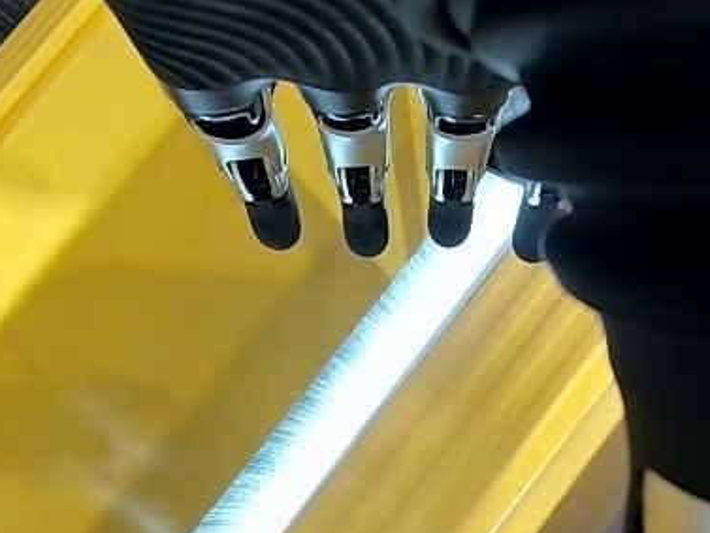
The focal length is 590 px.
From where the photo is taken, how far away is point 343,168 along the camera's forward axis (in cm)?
16.9

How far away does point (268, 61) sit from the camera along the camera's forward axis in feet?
0.321

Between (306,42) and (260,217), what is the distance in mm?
83

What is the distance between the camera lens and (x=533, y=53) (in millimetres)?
59

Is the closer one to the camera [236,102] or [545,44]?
[545,44]

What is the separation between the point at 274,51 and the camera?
0.312 feet

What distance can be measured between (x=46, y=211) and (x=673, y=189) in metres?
0.390

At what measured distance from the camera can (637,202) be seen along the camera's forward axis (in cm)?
5.6

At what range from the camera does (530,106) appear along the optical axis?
6.4cm

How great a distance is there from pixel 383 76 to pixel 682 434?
6.6 cm

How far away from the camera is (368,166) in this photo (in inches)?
6.74

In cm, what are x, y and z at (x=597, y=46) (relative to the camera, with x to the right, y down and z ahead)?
(2.1, -1.9, 5.4)

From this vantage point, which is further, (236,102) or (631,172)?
(236,102)

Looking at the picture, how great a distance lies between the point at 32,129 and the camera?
1.176 feet

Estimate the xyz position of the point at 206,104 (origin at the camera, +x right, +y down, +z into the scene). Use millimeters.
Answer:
(-27, -29, 119)

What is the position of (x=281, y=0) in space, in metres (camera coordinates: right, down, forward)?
(-0.009, -0.033, 0.083)

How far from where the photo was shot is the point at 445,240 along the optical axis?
19.6 cm

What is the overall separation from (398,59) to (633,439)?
61 mm

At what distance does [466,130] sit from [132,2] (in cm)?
8.2

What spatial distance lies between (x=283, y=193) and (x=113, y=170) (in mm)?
267
